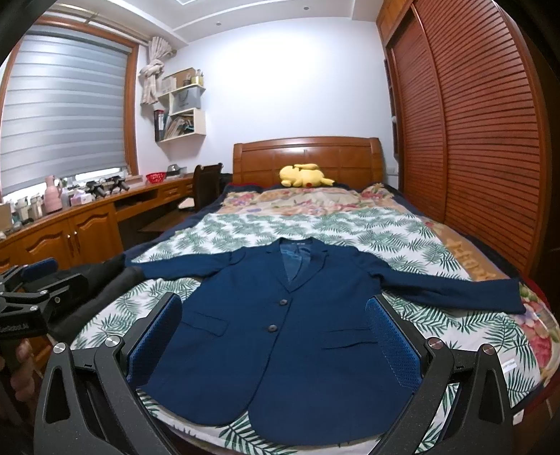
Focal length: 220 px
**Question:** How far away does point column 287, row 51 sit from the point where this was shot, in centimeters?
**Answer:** 179.1cm.

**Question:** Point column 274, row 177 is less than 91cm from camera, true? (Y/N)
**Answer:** N.

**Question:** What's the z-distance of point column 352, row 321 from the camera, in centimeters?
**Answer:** 39.1cm.

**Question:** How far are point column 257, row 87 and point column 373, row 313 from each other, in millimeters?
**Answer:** 2406mm.

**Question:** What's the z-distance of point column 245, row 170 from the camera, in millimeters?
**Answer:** 2123mm.

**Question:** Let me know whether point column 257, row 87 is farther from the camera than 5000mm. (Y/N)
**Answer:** N.

